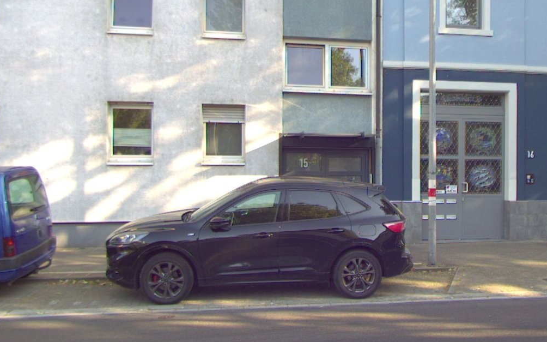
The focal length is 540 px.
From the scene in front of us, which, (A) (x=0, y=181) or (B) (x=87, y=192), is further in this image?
(B) (x=87, y=192)

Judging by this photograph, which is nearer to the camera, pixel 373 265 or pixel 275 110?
pixel 373 265

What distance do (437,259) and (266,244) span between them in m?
3.97

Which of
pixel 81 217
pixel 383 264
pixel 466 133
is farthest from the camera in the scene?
pixel 466 133

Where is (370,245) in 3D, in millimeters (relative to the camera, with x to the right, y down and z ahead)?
(1445, 1068, 7858)

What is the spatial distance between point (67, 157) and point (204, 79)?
3335mm

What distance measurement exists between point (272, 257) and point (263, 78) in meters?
5.80

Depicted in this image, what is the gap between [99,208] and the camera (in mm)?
12251

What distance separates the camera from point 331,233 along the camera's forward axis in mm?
7695

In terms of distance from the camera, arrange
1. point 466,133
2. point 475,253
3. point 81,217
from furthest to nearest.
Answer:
point 466,133
point 81,217
point 475,253

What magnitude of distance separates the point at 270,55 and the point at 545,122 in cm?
708

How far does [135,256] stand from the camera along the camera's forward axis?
7.61 meters

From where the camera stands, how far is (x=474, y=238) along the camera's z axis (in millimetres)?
12625

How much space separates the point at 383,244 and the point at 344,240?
0.59 metres

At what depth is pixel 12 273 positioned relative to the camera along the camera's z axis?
309 inches

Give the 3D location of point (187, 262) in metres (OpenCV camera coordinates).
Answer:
(-1.19, 1.24, 7.80)

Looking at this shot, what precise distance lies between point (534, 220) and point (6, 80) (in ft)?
41.1

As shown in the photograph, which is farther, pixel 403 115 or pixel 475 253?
pixel 403 115

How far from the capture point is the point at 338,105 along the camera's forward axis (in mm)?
12626

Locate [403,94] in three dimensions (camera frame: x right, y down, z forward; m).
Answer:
(3.15, -1.78, 12.65)

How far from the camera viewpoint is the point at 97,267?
32.3 ft

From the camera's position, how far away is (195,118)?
12358 mm

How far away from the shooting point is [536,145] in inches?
506
